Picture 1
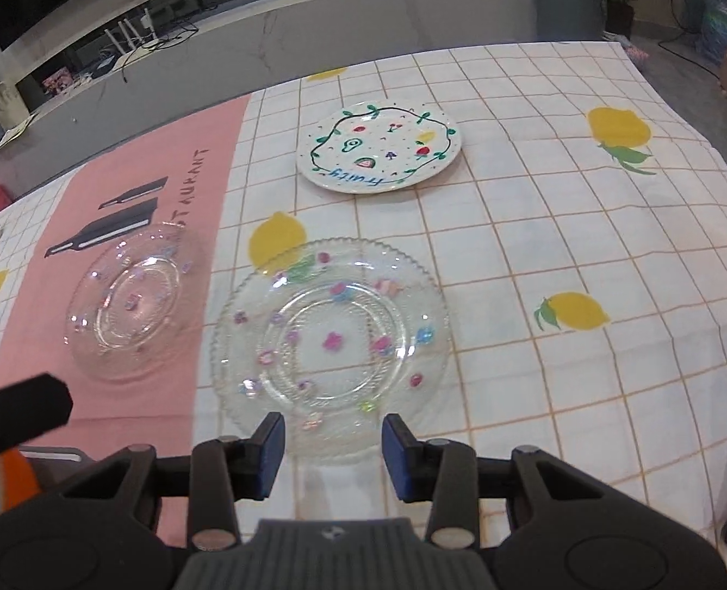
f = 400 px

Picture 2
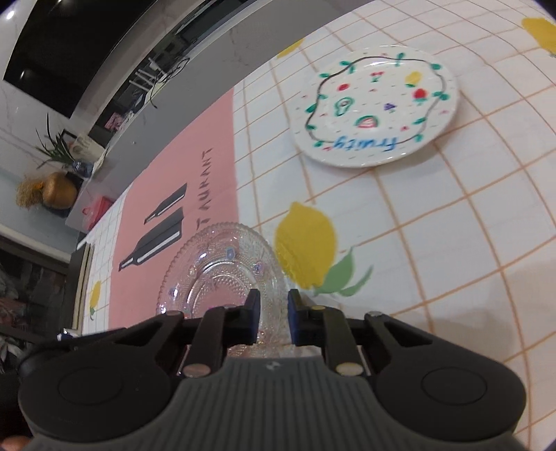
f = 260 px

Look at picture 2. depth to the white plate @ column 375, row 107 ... 0.176 meters
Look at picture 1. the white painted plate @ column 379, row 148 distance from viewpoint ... 0.348 meters
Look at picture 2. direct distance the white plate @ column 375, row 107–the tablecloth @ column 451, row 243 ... 0.120 meters
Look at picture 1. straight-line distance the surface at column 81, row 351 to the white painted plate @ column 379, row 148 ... 0.318 meters
